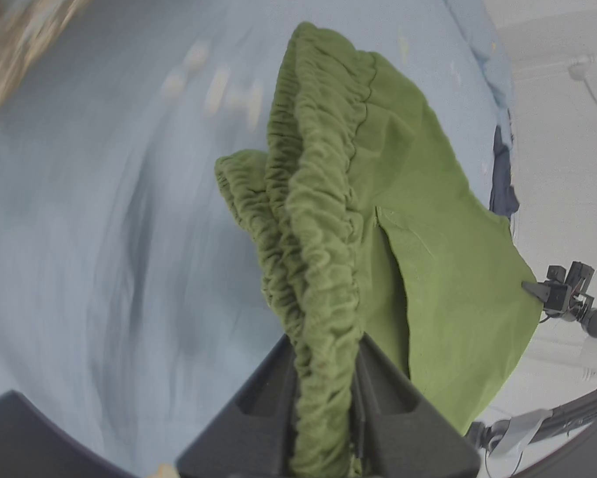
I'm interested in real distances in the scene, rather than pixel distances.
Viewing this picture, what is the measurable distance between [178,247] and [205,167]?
39mm

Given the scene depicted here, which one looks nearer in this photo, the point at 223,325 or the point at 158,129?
the point at 158,129

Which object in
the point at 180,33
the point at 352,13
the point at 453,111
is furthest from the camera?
the point at 453,111

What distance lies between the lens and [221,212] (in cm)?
10.8

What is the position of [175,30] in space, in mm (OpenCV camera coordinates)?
(-63, -97, 76)

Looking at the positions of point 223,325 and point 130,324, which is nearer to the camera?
point 130,324

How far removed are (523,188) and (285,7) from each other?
3.628ft

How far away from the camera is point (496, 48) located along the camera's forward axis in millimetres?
359

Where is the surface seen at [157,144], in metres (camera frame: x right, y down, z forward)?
(-0.063, -0.039, 0.087)

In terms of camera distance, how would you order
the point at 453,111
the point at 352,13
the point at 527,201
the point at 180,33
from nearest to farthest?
the point at 180,33 < the point at 352,13 < the point at 453,111 < the point at 527,201

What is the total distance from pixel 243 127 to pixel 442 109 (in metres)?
0.289

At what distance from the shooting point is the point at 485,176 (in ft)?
1.311

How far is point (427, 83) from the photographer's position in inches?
8.51

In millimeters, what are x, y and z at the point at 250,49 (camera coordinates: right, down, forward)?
(-30, -103, 100)

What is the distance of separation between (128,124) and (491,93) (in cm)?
87.9

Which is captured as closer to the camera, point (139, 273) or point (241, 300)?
point (139, 273)

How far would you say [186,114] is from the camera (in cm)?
9.1

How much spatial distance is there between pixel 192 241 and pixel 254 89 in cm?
8.5

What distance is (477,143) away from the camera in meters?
0.359

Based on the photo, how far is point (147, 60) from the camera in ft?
0.242

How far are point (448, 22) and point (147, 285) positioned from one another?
62.5cm

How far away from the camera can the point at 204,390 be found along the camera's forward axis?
112 millimetres

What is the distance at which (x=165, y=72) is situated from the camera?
80mm
